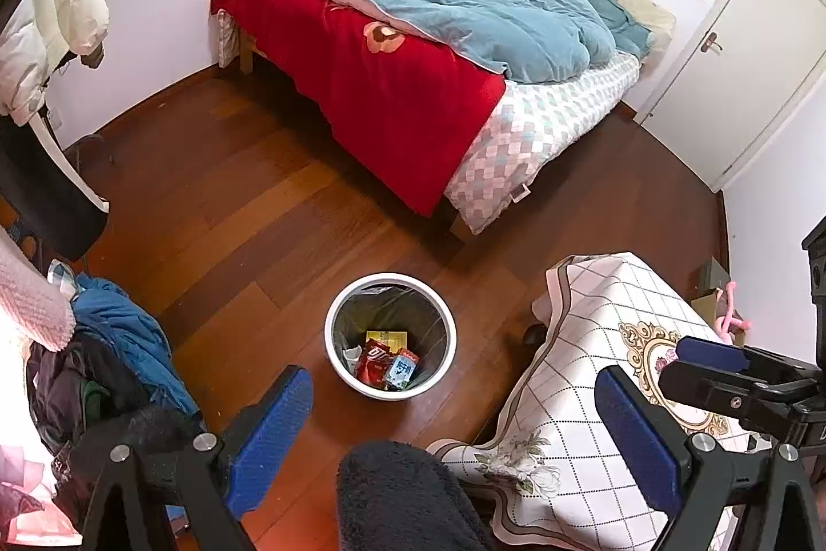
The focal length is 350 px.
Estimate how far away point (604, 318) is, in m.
0.583
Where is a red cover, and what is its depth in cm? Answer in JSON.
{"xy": [381, 95], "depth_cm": 86.8}
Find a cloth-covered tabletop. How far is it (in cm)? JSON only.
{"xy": [585, 335], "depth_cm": 57.2}
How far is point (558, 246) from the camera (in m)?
1.264
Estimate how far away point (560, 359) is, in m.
0.589
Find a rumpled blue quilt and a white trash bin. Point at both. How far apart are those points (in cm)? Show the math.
Rumpled blue quilt: pixel (482, 15), depth ≈ 77.2 cm
White trash bin: pixel (444, 319), depth ≈ 66.8 cm
Offset across the image ≈ 79.0 cm
Depth offset = 77.2 - 66.8 = 10.4 cm
Total distance = sqrt(offset across the image^2 + depth offset^2) = sqrt(79.0^2 + 10.4^2) = 79.7 cm
